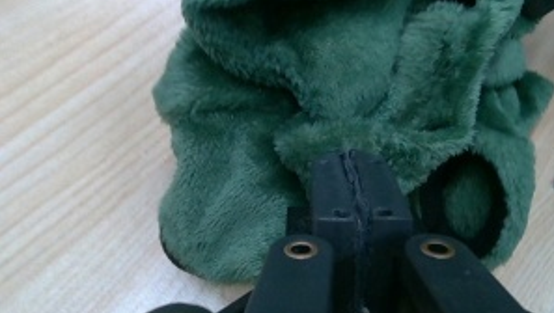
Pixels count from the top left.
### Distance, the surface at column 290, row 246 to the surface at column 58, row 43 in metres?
0.180 metres

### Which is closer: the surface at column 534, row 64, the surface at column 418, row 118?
The surface at column 418, row 118

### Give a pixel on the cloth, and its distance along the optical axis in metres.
column 338, row 51, 0.126 metres

